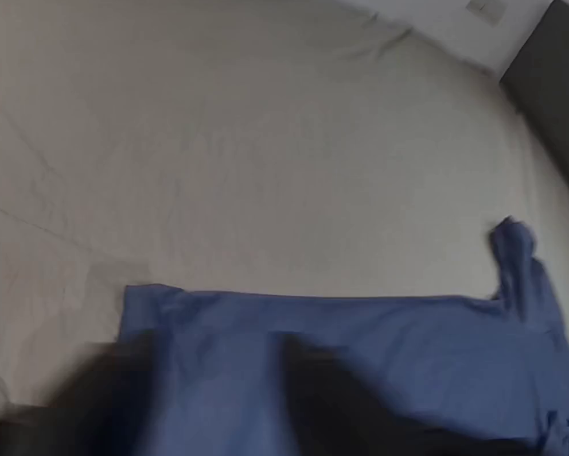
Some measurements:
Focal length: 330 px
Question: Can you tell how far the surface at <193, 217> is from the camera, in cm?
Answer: about 29.9 centimetres

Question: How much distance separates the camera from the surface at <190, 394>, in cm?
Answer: about 20.6 centimetres

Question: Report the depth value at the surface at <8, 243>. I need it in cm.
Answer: about 21.0 centimetres

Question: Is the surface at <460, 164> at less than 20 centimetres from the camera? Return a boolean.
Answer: false

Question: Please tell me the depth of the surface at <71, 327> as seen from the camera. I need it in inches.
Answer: about 8.2 inches

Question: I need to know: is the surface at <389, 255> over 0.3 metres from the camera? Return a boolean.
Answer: true

